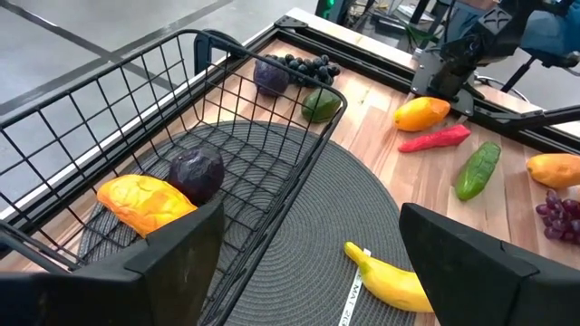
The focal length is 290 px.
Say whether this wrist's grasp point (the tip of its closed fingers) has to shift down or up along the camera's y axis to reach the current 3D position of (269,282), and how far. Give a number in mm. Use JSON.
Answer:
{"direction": "down", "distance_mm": 103}

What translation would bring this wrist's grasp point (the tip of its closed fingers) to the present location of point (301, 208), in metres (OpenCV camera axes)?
(0.002, 0.035, 0.261)

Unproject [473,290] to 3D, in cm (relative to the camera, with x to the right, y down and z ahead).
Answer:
(4.5, 3.1, 7.1)

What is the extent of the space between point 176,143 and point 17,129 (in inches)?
55.97

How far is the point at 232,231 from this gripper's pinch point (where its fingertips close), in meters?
0.24

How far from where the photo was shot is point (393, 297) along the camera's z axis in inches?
11.77

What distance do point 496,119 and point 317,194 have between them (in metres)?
0.41

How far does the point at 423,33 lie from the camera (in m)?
2.35

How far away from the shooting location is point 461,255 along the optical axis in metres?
0.07

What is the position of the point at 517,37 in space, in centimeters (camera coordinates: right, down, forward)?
(36.8, -21.0, 47.4)

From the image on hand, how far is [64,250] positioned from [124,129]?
157 mm

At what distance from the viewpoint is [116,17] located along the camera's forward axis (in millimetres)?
2035

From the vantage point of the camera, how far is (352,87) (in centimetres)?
57.7

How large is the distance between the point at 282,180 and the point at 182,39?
198.3 cm

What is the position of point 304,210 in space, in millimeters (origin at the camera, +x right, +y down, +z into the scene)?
(16, 56, 369)

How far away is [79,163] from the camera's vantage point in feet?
1.09

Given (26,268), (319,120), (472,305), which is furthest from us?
(319,120)

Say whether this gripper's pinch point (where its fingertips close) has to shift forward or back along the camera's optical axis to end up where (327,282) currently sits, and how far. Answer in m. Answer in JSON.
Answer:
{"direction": "forward", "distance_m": 0.208}

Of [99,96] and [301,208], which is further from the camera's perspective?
[99,96]

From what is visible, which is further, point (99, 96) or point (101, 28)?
point (101, 28)

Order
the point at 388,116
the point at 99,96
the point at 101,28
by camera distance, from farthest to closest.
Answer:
the point at 101,28 → the point at 99,96 → the point at 388,116

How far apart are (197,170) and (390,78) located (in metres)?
0.45

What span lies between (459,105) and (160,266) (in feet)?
2.05

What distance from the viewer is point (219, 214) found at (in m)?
0.10

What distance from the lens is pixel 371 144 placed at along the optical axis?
0.48 metres

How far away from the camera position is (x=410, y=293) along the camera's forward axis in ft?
0.97

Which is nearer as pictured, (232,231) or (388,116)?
(232,231)
